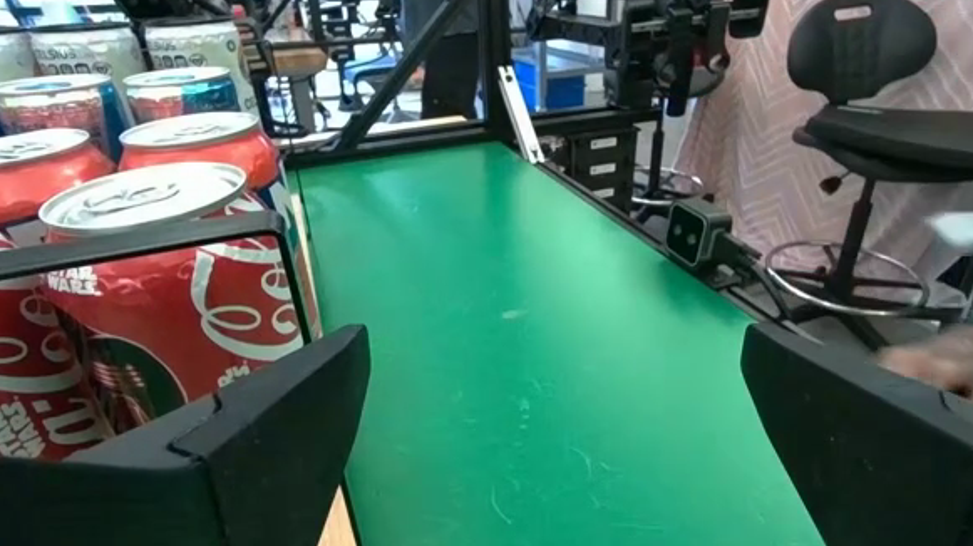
left or right from the gripper to the blue-tabbed can at (169,92): Left.
forward gripper travel left to the blue-tabbed can at (169,92): 196 mm.
the red cola can at (185,314) depth (from camera): 115 mm.
jaw alignment to the red cola can at (185,314): Left 79 mm; up 4 mm.
Image-frame vertical shift to point the gripper at the blue-tabbed can at (169,92): Up.
